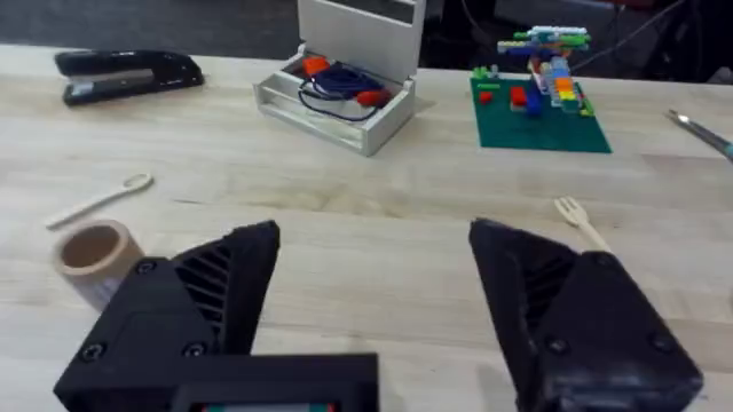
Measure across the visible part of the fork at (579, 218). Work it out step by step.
Real size ≈ 7.5 cm
Edges: (559, 198), (612, 251)
Apparent size = sqrt((612 - 559)^2 + (251 - 198)^2) = 75 px
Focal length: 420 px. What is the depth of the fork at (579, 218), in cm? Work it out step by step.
Depth = focal length * real size / apparent size = 420 * 7.5 / 75 = 42.0 cm
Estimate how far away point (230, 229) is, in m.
0.431
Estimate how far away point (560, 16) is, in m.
2.885
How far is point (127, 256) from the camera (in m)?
0.348
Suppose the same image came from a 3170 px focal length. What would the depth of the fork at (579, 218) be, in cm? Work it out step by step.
Depth = focal length * real size / apparent size = 3170 * 7.5 / 75 = 317.0 cm
